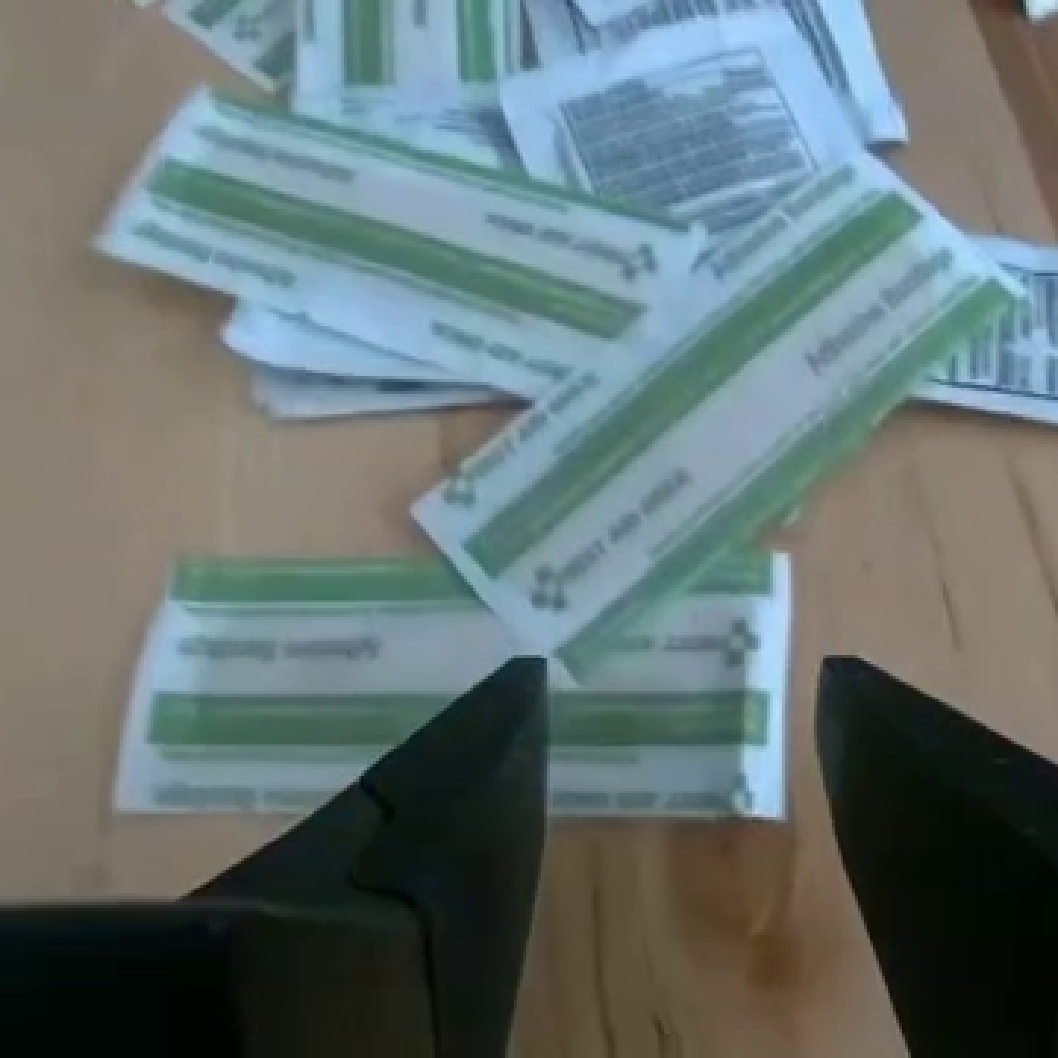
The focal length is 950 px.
<question>Before I do anything, I need to know how wide the green-and-white strip packet at pixel (662, 456) is.</question>
<answer>Just about 3.0 cm.</answer>
<question>What is the distance between the camera and the green-and-white strip packet at pixel (662, 456)?</question>
<answer>The green-and-white strip packet at pixel (662, 456) sits about 13.5 cm away.</answer>
<question>Please tell me how long the green-and-white strip packet at pixel (662, 456) is.</question>
<answer>Best guess, 9.1 cm.</answer>
